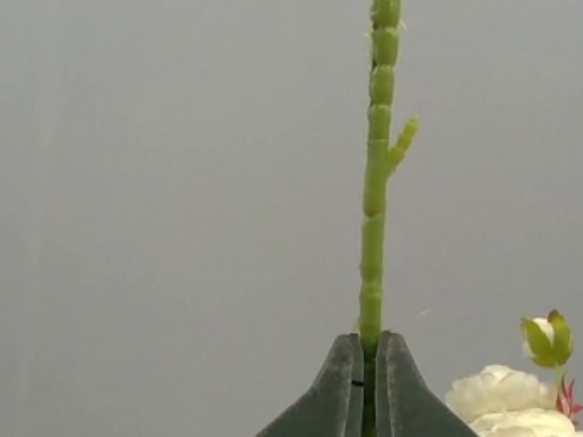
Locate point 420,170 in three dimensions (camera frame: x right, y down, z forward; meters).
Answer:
(0.110, -0.040, 0.564)

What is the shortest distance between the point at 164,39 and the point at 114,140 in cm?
10.3

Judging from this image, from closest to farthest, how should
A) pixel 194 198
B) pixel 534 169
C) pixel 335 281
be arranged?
pixel 534 169
pixel 335 281
pixel 194 198

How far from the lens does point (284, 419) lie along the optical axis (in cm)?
9.5

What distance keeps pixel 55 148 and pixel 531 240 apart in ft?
1.461

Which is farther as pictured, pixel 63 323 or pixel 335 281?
pixel 63 323

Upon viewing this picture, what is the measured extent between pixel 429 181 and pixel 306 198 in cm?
10.8

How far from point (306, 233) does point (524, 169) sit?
19.4 centimetres

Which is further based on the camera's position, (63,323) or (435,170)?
(63,323)

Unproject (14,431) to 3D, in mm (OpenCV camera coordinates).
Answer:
(-257, 199, 645)

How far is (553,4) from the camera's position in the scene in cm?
54.9

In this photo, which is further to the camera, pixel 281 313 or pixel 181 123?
pixel 181 123

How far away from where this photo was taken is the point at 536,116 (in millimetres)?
543

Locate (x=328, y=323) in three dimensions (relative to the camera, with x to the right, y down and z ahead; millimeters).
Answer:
(33, 91, 573)

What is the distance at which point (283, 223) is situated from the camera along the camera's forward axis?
1.956 ft

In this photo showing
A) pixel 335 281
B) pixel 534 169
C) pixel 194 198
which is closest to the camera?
pixel 534 169

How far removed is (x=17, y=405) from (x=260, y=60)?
391mm

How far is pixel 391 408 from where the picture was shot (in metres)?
0.096

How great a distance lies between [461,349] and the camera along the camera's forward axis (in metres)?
0.537

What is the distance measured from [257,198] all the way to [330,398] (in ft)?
1.664

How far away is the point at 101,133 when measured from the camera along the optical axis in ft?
2.144

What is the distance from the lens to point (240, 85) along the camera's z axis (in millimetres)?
621

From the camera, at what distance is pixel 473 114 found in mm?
558
